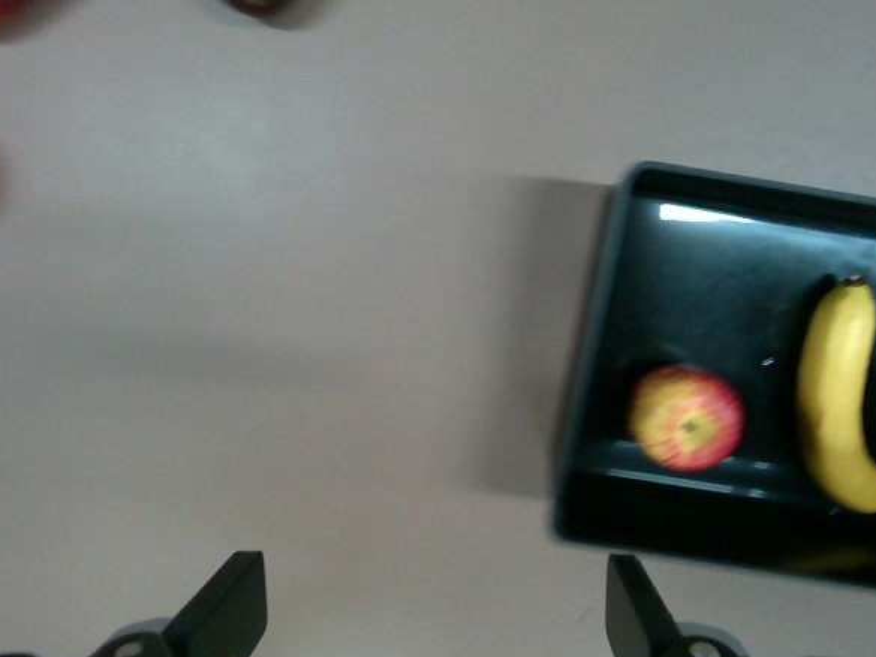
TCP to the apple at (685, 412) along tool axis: 22.6 centimetres
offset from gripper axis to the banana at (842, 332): Right: 26.8 centimetres and up: 6.4 centimetres
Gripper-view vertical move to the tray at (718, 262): Up
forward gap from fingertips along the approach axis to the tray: 27.4 centimetres
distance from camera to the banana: 40.1 centimetres
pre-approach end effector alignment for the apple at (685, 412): Right: 15.3 centimetres and up: 1.1 centimetres
